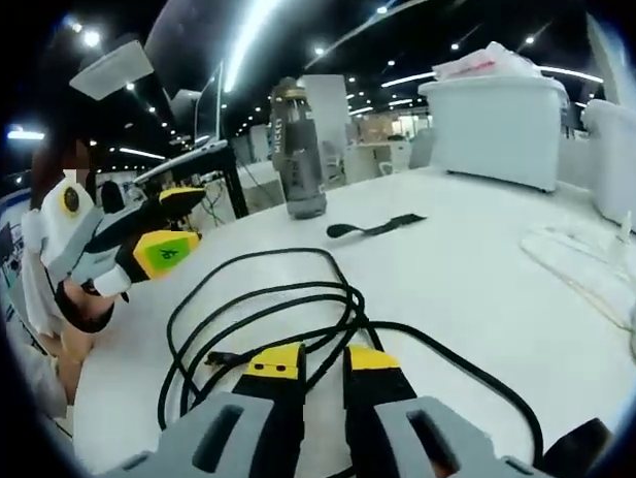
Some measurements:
Input: Tell me the distance from the viewpoint to the point at column 328, row 369. Report lengths in cm.
Output: 11.3 centimetres
Input: Tell me the distance from the viewpoint to the point at column 367, row 273. Report lengths in cm.
Output: 19.7 centimetres
Input: Tell me the distance from the viewpoint to the point at column 360, row 161. Report lengths in cm.
Output: 355.8 centimetres
Input: Tell me the distance from the viewpoint to the point at column 267, row 90. Report lengths in cm.
Output: 432.7 centimetres
Input: Tell me the distance from the viewpoint to the point at column 482, row 166. Report lengths in cm.
Output: 43.1 centimetres
Input: Tell me the distance from the viewpoint to the point at column 449, row 194. Report lengths in cm.
Output: 36.6 centimetres
Input: Say the depth of the point at column 323, row 130. Report lengths in cm.
Output: 428.0 centimetres
Input: Using depth, how far is the point at column 482, row 166 from the point at column 367, row 273? Report lengths in cm.
Output: 50.5 centimetres
